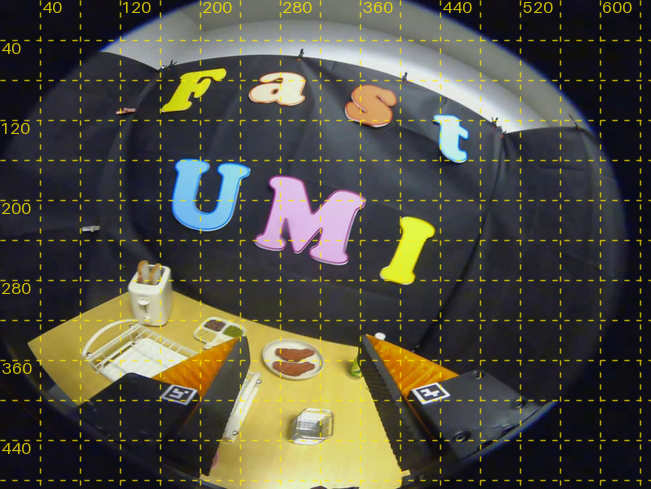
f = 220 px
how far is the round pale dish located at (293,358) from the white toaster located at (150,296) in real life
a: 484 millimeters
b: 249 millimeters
a

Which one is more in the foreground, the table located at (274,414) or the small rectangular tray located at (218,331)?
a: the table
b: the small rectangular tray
a

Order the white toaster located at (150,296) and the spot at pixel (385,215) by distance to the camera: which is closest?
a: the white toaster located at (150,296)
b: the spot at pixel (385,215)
a

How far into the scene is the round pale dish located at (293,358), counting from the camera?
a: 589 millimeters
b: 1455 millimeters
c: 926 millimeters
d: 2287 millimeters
a

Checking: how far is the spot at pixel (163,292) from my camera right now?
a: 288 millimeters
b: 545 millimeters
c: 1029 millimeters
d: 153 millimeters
b

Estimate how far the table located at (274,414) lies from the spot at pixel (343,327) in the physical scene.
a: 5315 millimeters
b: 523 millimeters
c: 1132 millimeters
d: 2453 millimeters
b

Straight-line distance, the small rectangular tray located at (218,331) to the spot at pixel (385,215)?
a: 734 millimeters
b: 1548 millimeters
a

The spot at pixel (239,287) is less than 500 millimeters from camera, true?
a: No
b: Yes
a

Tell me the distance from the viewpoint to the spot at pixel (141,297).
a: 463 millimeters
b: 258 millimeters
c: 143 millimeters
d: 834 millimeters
a

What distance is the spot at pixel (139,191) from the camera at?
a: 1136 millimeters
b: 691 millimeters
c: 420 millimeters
b

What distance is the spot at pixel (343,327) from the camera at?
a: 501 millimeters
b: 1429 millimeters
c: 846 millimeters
c

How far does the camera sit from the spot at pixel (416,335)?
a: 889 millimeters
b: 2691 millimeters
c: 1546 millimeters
a

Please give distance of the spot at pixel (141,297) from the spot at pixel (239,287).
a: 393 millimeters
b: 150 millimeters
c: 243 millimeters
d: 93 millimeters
a

